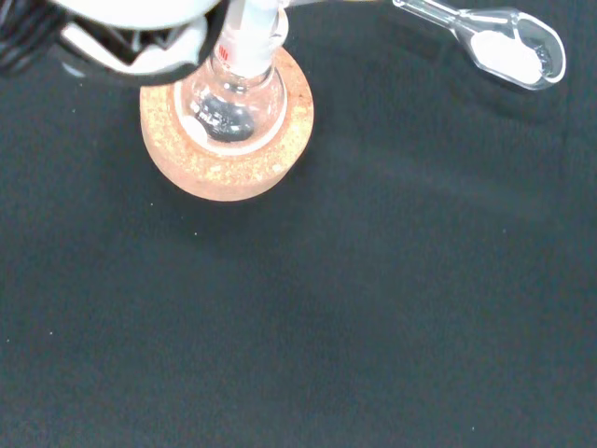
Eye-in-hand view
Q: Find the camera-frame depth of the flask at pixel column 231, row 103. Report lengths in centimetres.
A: 24.5 cm
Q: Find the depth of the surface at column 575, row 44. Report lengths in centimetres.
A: 35.8 cm
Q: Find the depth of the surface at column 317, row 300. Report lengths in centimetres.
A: 28.2 cm
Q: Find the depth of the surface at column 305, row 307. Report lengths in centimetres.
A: 28.0 cm
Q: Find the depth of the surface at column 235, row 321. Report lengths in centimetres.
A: 27.0 cm
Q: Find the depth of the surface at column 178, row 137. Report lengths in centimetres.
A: 25.2 cm
